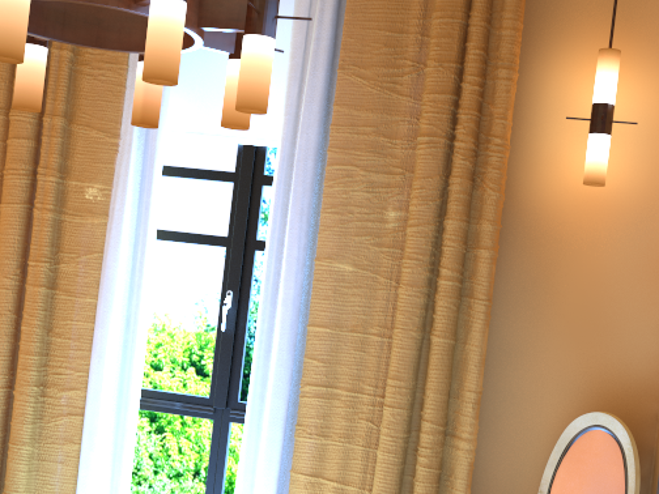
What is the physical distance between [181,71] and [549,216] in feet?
6.01

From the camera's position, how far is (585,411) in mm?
4753

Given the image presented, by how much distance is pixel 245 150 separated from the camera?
534cm

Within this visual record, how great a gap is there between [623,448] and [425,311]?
3.08 feet

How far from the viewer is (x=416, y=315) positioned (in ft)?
15.4

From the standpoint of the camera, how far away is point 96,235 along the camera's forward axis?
504 cm

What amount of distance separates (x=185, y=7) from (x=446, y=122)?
2066mm

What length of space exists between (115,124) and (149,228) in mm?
470

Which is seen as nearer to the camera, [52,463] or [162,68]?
[162,68]

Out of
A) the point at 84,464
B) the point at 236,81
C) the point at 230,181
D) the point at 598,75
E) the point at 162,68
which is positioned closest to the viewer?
the point at 162,68

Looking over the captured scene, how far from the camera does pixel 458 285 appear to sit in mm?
4688

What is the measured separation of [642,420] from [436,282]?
1007 millimetres

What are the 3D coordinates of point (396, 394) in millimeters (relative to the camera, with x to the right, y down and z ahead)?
(272, 596, 4673)

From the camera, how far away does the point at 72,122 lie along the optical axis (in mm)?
5099

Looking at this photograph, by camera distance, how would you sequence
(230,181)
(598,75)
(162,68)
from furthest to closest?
(230,181), (598,75), (162,68)

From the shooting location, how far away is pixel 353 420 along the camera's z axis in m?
4.80

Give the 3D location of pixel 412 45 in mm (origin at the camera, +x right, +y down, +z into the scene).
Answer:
(341, -828, 4832)

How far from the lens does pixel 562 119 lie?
485 centimetres

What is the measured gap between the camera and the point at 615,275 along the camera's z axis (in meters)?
4.77

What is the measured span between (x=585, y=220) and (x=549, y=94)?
54cm

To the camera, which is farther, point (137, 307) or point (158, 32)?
point (137, 307)

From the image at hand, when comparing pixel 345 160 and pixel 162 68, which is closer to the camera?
pixel 162 68

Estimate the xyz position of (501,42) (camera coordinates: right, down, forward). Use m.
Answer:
(0.69, -0.82, 4.73)
